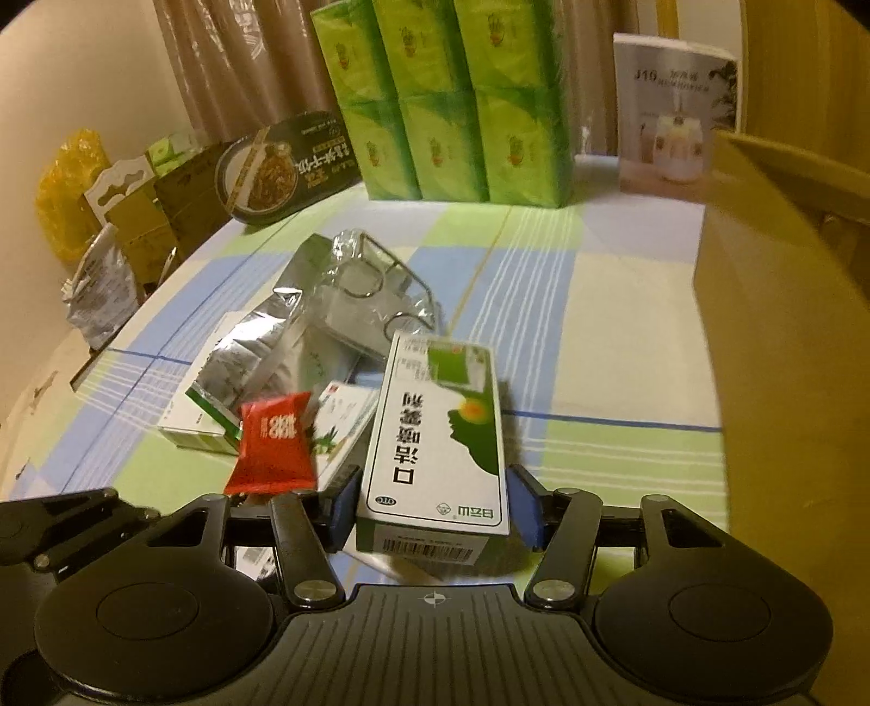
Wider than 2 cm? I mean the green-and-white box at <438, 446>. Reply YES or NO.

YES

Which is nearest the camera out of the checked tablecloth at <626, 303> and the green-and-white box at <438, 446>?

Should be the green-and-white box.

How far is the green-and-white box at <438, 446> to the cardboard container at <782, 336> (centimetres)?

roughly 14.2 cm

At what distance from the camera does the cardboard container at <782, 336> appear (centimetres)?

11.4 cm, roughly.

